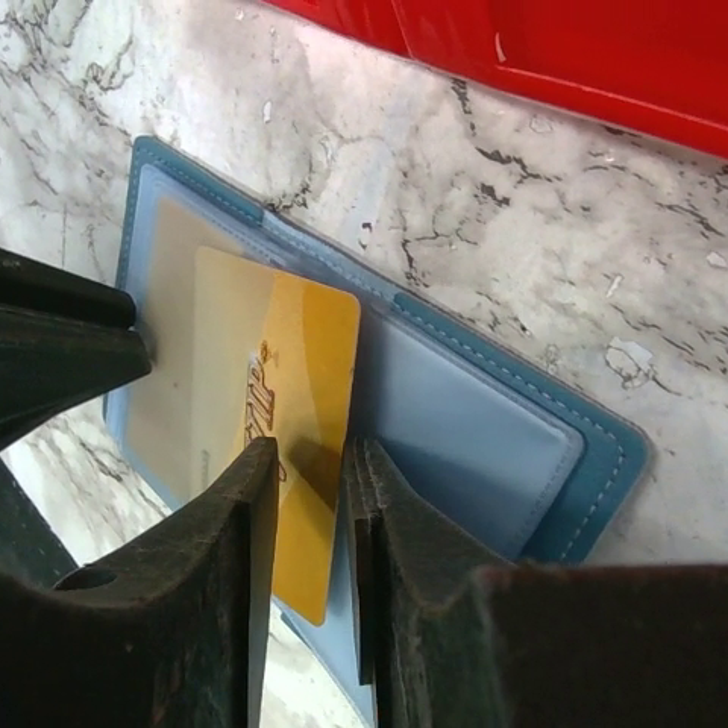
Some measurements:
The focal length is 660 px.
Input: If the camera had to dodge the blue card holder @ [525, 461], which way should it dodge, right or left?
[A] right
[B] left
Output: B
Input: Want the blue card holder @ [525, 461] closer to the image centre? Push it from which side, right or left?
[A] right
[B] left
Output: A
